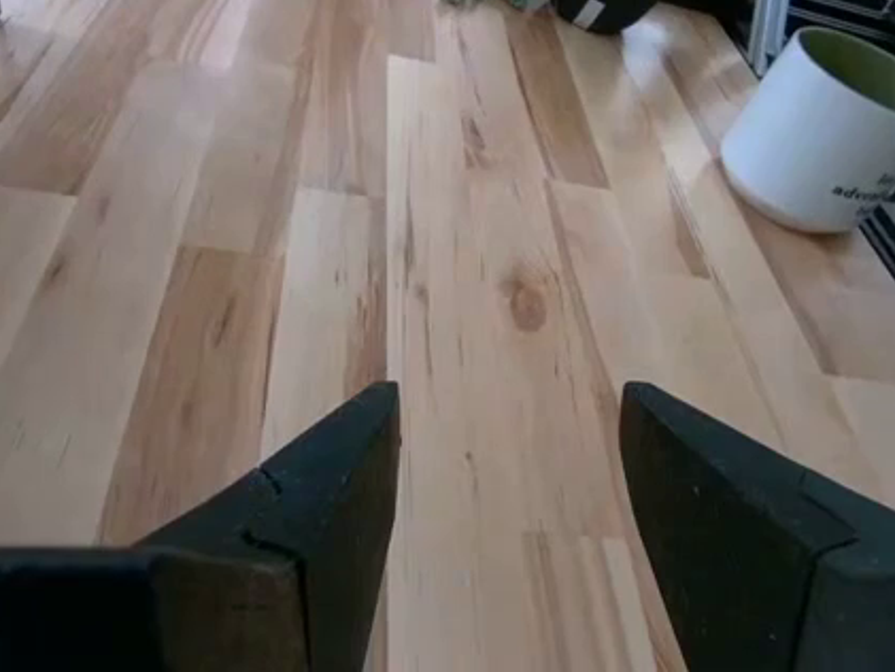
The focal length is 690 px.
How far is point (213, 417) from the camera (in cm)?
23.7
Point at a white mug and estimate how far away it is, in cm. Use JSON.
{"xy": [847, 120], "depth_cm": 36.9}
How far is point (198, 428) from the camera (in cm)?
23.3
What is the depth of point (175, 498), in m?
0.21
